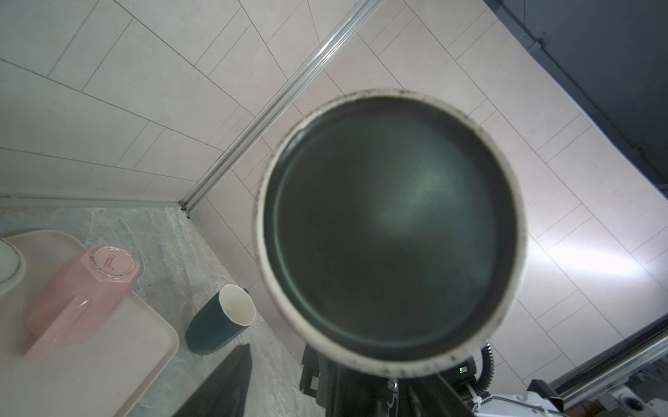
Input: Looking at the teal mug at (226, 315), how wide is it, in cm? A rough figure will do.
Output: 8 centimetres
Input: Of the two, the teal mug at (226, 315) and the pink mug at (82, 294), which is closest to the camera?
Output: The pink mug
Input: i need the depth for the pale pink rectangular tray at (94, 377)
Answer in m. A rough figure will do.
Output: 0.30 metres
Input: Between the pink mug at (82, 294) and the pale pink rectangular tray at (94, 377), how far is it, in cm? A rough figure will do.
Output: 11 centimetres
